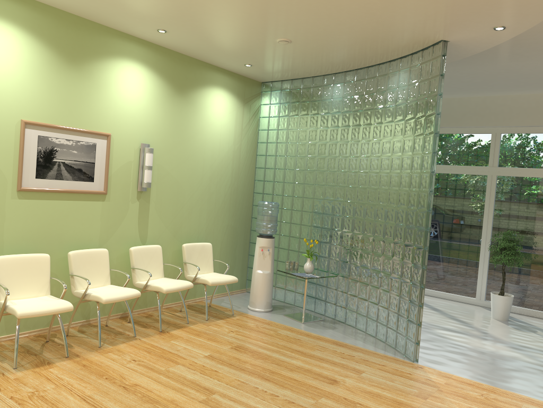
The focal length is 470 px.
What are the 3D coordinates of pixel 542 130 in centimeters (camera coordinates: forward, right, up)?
(742, 428, 115)

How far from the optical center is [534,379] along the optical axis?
15.6 ft

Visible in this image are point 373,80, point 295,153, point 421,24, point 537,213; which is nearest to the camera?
point 421,24

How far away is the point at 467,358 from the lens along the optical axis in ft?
17.0

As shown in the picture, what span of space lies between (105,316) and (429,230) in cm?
380

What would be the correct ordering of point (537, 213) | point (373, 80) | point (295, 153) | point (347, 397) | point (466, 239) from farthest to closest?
point (466, 239), point (537, 213), point (295, 153), point (373, 80), point (347, 397)

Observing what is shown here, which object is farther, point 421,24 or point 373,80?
point 373,80

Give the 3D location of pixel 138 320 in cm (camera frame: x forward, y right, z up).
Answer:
(565, -160, -139)

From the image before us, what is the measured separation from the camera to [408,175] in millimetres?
5292

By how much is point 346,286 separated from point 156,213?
2649 millimetres

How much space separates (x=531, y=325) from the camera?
689 cm

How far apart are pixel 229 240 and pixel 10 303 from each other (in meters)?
3.41

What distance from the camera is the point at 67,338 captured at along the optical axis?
4.83 meters

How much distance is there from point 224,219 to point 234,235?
0.35 m

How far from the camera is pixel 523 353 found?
5560 mm

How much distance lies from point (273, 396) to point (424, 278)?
81.0 inches

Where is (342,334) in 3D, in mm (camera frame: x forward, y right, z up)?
(5706, 859, -1586)

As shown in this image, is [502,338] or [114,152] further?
[502,338]

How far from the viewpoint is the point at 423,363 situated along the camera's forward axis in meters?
4.95

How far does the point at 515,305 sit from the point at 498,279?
0.46m

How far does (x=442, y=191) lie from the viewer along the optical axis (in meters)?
8.35

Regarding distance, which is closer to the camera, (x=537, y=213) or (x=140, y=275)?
(x=140, y=275)

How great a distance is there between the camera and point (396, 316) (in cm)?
532
